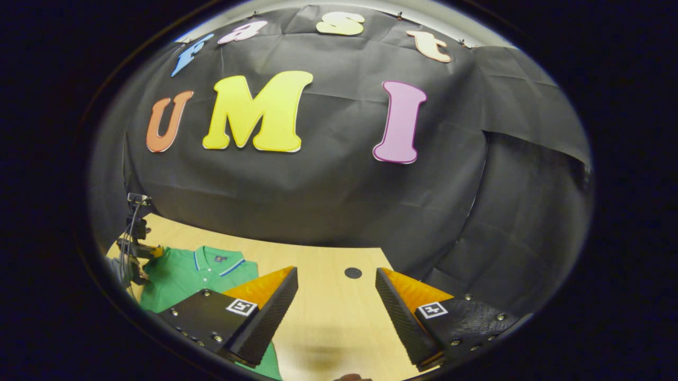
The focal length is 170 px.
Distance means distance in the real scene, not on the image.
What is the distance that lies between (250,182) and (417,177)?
1.754 ft

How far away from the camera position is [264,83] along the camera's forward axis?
39.1 cm

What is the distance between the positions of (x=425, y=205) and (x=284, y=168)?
0.496 metres

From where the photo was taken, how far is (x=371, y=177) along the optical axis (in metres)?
0.513

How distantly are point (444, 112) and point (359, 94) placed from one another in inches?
12.39

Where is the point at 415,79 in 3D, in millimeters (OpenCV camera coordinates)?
(257, -452, 419)

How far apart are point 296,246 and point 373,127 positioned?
50.5cm

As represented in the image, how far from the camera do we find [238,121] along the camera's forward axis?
0.416 m

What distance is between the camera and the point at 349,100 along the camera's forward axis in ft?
1.441

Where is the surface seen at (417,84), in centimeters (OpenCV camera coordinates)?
(26.4, -42.9, 42.4)

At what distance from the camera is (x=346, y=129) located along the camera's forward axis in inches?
18.27

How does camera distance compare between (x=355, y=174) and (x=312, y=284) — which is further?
(x=355, y=174)

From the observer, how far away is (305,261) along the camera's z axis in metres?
0.483

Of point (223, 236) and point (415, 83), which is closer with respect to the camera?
point (415, 83)

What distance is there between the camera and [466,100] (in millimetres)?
441

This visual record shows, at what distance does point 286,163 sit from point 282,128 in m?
0.120

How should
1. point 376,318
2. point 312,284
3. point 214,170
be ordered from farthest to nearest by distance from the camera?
point 214,170 → point 312,284 → point 376,318

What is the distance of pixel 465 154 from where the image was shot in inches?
20.11

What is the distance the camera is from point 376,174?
1.680 feet

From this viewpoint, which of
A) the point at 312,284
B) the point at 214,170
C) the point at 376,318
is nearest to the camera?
the point at 376,318

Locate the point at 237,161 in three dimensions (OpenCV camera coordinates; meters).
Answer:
(-0.322, -0.115, 0.451)

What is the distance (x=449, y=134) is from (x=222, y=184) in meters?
0.810
